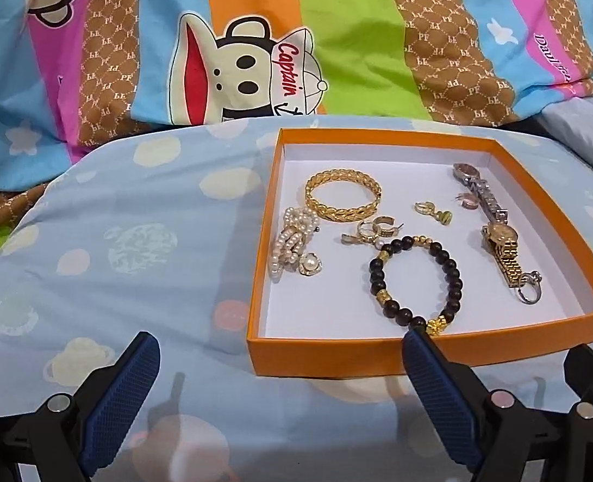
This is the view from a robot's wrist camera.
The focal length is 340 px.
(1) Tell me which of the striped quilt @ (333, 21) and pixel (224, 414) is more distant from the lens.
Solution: the striped quilt @ (333, 21)
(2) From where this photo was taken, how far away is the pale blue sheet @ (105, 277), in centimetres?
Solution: 19.0 centimetres
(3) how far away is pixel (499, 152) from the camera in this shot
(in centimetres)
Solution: 26.2 centimetres
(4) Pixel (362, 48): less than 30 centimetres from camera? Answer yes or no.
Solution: no
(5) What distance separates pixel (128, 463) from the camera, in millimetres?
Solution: 108 millimetres
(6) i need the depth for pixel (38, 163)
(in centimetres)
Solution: 40.0 centimetres
